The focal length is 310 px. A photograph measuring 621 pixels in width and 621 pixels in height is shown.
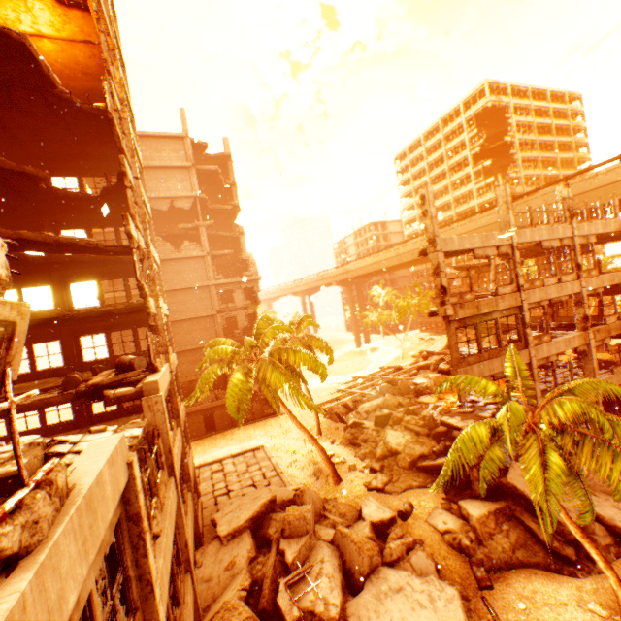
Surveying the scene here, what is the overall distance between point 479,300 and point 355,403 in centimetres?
1972

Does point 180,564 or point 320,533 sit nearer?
point 180,564

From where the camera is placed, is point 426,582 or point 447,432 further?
point 447,432

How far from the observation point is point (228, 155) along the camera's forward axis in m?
37.2

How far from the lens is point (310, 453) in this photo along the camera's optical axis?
2344cm

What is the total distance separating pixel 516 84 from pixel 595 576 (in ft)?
223

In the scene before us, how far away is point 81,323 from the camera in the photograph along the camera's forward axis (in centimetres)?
1588

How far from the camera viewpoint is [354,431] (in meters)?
23.9

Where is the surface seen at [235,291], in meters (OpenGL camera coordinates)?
(-8.13, 2.05, -33.56)

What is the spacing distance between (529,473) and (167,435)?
410 inches

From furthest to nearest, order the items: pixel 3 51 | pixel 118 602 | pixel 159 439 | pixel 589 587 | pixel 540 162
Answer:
pixel 540 162 → pixel 589 587 → pixel 3 51 → pixel 159 439 → pixel 118 602

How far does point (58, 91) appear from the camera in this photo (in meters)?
12.0

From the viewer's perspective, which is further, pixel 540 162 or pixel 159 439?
pixel 540 162

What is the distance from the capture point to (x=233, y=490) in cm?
2008

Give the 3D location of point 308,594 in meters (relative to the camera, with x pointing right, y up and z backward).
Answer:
(-0.08, -9.27, -10.14)

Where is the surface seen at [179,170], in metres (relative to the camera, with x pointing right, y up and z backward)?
(-13.52, 14.52, -32.16)

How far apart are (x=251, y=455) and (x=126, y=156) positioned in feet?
70.7

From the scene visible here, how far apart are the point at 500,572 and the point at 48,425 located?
73.7 ft

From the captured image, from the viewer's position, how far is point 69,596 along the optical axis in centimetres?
261

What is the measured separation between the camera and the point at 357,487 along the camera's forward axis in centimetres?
1812

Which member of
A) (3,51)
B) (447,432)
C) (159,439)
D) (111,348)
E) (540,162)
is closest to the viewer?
(159,439)

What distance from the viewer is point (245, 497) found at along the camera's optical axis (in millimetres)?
15398

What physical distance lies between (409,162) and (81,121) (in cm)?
6826
